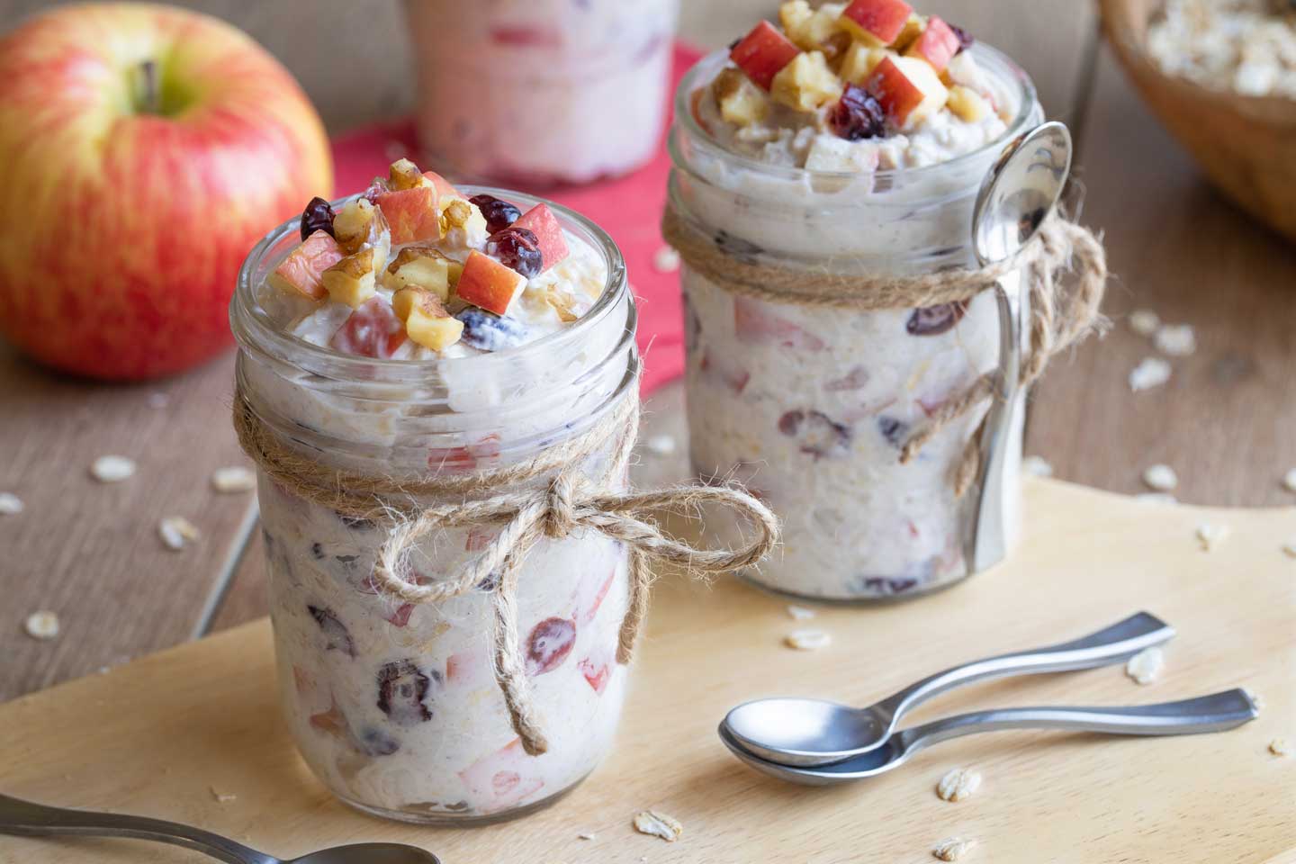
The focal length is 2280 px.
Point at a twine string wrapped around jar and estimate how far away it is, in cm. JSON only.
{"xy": [517, 524], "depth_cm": 38.1}
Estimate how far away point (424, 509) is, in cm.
37.9
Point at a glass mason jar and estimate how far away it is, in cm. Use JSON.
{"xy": [438, 658], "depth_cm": 39.9}
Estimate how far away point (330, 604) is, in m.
0.40
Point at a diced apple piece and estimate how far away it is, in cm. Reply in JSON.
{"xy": [907, 90], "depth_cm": 42.5}
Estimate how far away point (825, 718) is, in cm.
43.4
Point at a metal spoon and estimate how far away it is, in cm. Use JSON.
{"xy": [1001, 720], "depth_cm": 43.1}
